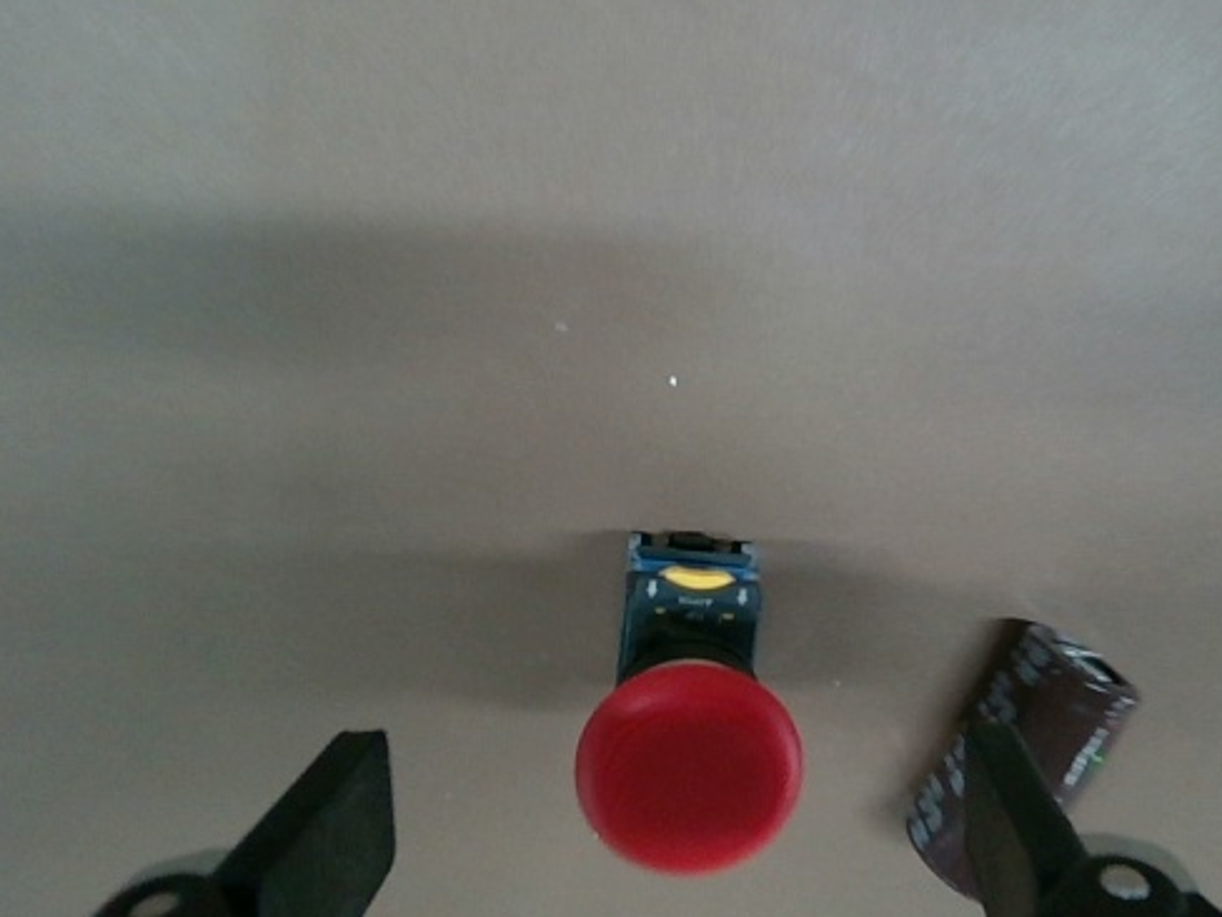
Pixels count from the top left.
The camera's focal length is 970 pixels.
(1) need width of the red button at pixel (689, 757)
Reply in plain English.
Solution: It's about 3.8 centimeters across.
